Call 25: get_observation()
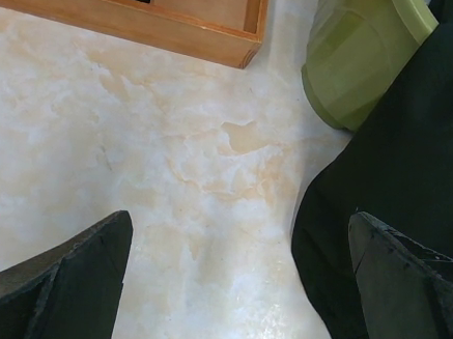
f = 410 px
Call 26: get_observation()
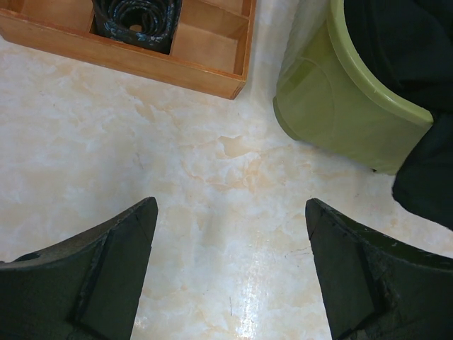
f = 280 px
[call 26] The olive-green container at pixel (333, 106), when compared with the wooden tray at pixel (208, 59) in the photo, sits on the right.
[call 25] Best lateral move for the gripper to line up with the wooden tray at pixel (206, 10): left.
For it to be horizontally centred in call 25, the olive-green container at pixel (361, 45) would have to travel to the left.
